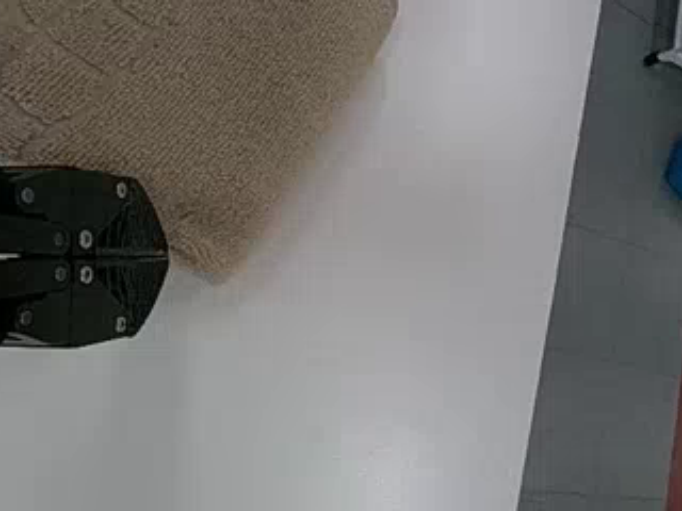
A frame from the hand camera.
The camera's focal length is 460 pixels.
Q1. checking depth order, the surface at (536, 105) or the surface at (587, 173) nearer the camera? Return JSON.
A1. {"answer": "surface at (536, 105)"}

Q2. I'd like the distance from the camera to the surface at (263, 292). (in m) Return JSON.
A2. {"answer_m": 0.246}

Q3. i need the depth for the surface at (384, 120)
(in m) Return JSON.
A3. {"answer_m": 0.279}

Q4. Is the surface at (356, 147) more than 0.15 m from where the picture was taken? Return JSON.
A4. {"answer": true}

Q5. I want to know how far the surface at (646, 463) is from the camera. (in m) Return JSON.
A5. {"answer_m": 1.617}

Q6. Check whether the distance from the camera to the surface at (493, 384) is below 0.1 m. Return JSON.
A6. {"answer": false}

